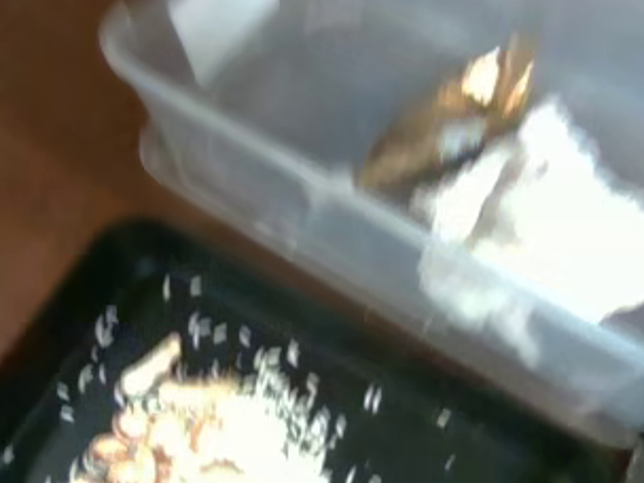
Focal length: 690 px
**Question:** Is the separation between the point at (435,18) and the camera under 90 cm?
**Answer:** yes

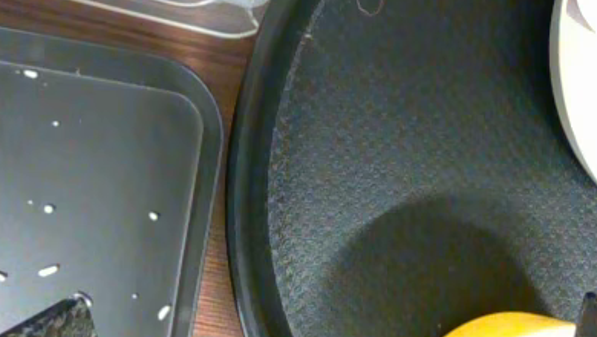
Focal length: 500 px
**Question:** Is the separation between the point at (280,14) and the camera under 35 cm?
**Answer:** yes

